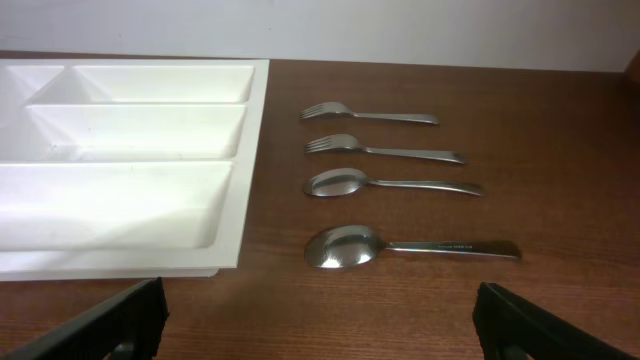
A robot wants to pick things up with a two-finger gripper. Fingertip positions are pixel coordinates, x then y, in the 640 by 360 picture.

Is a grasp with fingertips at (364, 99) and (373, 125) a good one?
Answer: No

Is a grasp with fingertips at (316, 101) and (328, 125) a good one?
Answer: Yes

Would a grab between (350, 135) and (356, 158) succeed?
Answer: Yes

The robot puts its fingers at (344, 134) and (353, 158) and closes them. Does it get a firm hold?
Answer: Yes

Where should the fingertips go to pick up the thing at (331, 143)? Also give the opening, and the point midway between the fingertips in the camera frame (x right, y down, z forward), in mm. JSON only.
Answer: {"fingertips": [[337, 163], [339, 130]], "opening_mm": 68, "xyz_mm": [26, -39, 393]}

